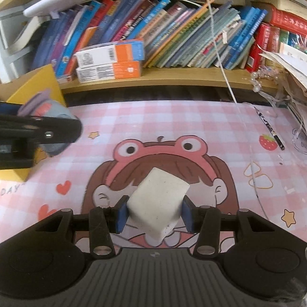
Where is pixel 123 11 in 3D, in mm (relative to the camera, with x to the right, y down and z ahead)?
(-66, -316, 294)

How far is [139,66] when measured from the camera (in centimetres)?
34.2

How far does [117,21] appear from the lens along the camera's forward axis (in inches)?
12.25

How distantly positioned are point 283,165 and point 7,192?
18.23 inches

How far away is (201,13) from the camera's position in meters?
0.280

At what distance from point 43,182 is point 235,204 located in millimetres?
276

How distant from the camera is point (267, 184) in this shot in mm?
207

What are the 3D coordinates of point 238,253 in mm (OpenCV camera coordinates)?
(31, 36, 51)

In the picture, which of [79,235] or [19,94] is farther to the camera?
[19,94]

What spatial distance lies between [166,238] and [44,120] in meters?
0.162

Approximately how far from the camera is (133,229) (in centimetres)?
18.5

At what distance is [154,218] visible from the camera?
4.49 inches

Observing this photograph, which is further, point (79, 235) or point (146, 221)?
point (79, 235)

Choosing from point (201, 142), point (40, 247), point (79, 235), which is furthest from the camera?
point (201, 142)

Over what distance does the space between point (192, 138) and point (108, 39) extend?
300mm

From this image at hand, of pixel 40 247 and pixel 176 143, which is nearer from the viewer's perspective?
pixel 40 247

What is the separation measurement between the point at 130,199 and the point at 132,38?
14.43 inches

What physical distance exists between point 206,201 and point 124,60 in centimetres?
31.2

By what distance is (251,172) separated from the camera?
22.5 cm

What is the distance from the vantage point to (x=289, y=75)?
0.298 metres

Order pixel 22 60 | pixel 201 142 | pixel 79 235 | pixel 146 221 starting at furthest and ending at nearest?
pixel 22 60 → pixel 201 142 → pixel 79 235 → pixel 146 221

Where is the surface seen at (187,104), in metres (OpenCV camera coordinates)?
(0.070, -0.101, 0.347)

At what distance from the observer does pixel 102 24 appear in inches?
12.40
